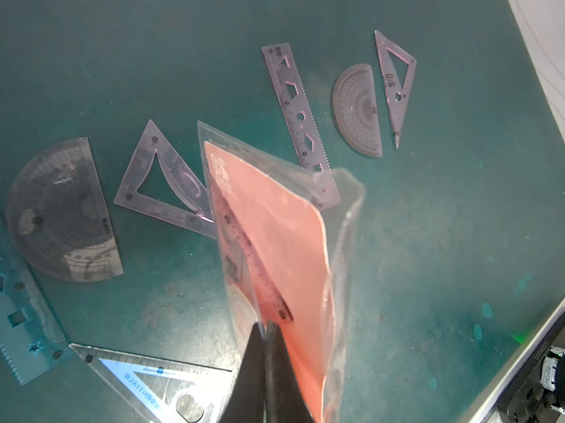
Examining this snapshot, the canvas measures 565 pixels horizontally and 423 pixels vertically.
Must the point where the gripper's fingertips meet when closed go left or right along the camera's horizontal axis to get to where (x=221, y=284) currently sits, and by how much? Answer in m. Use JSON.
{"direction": "left", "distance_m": 0.044}

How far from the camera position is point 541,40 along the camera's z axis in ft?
1.353

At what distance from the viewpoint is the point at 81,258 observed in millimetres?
155

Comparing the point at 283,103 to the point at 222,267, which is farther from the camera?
the point at 283,103

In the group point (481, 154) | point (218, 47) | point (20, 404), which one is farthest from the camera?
point (481, 154)

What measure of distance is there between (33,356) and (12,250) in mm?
65

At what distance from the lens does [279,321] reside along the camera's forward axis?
3.62 inches

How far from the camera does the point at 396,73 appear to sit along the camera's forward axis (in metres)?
0.285

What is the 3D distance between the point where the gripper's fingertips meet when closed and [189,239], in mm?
114

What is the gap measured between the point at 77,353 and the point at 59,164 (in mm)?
122

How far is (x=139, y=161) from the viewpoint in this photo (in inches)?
6.85

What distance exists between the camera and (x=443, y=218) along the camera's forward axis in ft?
0.958

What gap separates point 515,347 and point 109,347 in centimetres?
44.4

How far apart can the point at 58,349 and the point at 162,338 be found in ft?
0.207

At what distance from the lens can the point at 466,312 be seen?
0.960 feet

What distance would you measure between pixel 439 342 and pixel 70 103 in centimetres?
40.0

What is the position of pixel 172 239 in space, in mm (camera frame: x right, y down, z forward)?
(-86, 20, 179)

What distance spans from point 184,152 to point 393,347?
10.45 inches

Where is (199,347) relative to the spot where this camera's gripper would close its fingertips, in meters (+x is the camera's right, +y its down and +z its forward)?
(-0.058, 0.050, 0.085)

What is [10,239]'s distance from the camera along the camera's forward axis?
0.142m

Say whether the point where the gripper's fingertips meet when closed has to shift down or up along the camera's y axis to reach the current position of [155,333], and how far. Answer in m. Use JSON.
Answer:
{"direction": "down", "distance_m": 0.036}

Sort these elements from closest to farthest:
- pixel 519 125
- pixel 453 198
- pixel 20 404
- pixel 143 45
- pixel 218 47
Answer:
1. pixel 20 404
2. pixel 143 45
3. pixel 218 47
4. pixel 453 198
5. pixel 519 125

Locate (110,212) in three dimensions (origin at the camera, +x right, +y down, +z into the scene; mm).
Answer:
(-126, 1, 164)

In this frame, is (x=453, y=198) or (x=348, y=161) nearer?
(x=348, y=161)

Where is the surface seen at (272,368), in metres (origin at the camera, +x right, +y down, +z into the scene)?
(-0.003, 0.044, 0.072)

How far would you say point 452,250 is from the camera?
0.963 feet

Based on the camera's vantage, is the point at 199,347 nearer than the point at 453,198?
Yes
